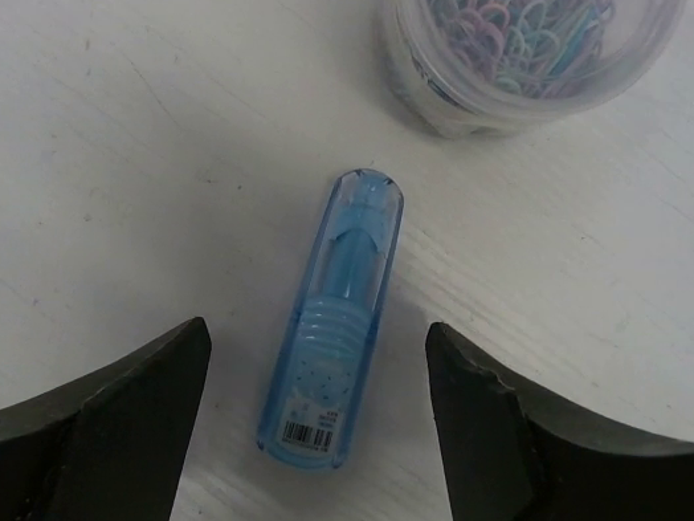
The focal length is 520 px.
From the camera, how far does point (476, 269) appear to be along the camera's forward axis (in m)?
0.156

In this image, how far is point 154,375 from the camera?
10.5 centimetres

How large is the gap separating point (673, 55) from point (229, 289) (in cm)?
15.1

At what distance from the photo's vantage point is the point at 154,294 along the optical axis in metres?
0.150

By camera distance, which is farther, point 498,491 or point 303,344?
point 303,344

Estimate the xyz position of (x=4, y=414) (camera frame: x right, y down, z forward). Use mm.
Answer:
(-55, 25, 81)

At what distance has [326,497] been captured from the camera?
154mm

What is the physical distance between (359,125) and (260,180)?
0.109 feet

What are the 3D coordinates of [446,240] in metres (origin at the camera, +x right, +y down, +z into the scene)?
(0.030, -0.006, 0.156)

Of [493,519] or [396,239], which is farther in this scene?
[396,239]

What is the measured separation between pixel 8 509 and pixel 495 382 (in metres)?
0.079

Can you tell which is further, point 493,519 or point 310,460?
point 310,460

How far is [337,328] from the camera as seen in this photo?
0.141 m

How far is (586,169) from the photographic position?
0.158 metres

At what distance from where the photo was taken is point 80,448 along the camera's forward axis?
7.4 cm

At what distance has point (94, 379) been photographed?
9.7cm

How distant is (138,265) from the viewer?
0.150 meters

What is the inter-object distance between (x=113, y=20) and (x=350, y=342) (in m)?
0.114

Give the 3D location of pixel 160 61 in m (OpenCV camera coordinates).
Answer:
(-0.054, -0.057, 0.149)

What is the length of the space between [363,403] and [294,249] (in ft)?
0.165

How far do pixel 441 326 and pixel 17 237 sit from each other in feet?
0.405
